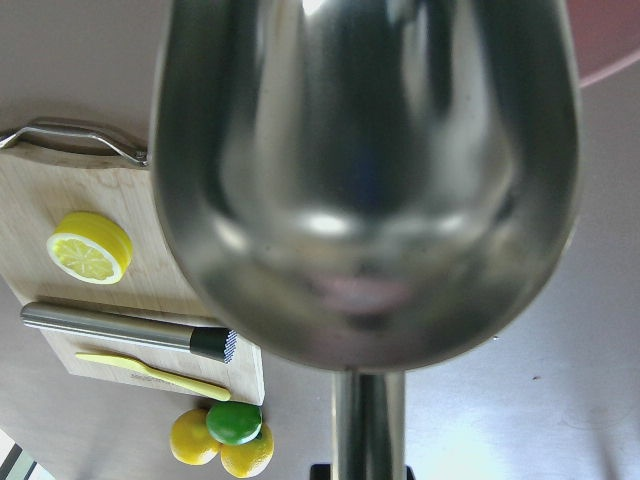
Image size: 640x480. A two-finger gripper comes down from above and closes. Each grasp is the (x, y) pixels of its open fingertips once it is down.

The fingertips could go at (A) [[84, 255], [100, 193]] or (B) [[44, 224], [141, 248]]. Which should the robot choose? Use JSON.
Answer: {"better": "B", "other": "finger_hits_object"}

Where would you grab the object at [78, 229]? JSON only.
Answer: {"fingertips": [[45, 217], [141, 270]]}

